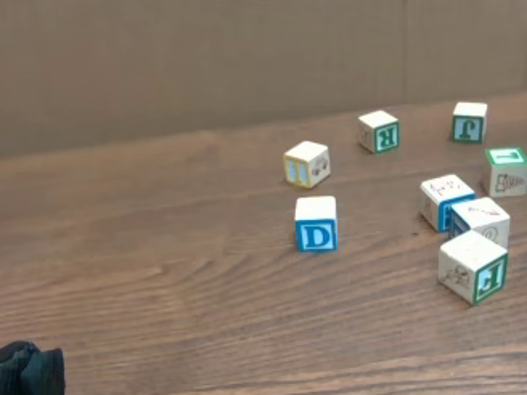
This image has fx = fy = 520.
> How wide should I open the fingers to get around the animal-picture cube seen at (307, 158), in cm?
around 4.1 cm
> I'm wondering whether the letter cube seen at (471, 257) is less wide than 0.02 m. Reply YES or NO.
NO
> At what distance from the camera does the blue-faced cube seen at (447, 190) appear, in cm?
around 39.4 cm
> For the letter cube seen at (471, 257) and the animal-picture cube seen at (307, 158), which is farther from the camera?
the animal-picture cube
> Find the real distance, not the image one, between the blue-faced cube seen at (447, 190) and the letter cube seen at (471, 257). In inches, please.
around 3.2 in
